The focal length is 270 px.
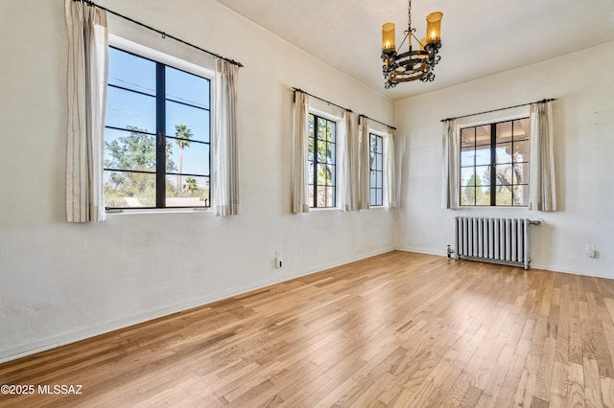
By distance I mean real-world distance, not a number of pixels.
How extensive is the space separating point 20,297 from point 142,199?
3.70 ft

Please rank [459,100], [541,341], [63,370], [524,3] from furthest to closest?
[459,100]
[524,3]
[541,341]
[63,370]

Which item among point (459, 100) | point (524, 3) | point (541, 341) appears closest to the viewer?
point (541, 341)

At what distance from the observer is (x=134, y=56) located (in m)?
2.67

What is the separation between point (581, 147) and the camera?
13.9 ft

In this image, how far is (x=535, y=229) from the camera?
15.1ft

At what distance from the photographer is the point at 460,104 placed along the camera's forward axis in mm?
5398

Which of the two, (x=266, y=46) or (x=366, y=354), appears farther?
(x=266, y=46)

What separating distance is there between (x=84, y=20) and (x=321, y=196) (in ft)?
11.7

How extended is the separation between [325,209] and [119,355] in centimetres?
327

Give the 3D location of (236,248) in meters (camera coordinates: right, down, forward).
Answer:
(-0.88, 0.56, 3.31)

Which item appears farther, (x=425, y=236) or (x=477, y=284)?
(x=425, y=236)

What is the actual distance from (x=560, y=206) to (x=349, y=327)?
4.42 m

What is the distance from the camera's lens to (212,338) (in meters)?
2.25

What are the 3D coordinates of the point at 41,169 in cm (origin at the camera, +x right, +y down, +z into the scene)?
(-209, -28, 209)

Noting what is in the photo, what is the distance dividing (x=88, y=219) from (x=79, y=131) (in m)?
0.73

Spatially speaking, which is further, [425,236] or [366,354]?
[425,236]

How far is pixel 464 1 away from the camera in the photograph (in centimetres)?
308

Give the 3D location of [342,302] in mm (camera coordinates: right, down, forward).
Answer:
(402, 1129, 3049)

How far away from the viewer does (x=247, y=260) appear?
3.42 meters

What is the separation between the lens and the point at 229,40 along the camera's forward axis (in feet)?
10.7

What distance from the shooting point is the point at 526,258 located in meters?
4.53

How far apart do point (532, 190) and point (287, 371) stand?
16.5 ft
